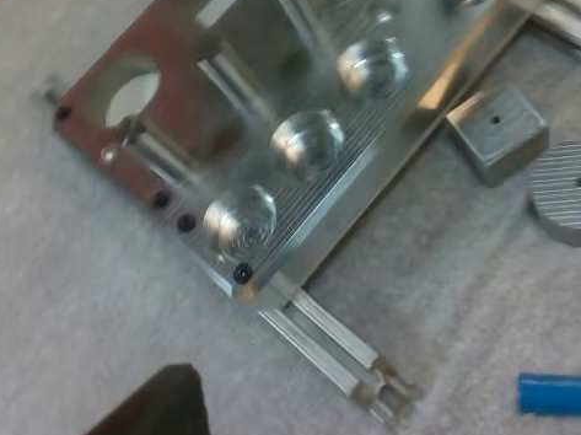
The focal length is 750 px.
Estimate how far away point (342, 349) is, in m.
0.378
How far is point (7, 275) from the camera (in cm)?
48.0
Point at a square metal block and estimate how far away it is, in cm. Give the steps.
Position in the image: (501, 132)
Endpoints: (474, 95), (524, 166)
Apparent span = √((524 − 474)² + (166 − 95)²) = 87 px
Physical span ≈ 4.7 cm
Distance = focal length × physical span ÷ apparent span = 750 × 4.7 ÷ 87 = 40.5 cm
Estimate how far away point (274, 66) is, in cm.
41.4
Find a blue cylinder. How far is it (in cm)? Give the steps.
Position in the image: (544, 395)
Endpoints: (570, 414), (572, 376)
Apparent span = √((572 − 570)² + (414 − 376)²) = 38 px
Physical span ≈ 1.7 cm
Distance = focal length × physical span ÷ apparent span = 750 × 1.7 ÷ 38 = 33.6 cm
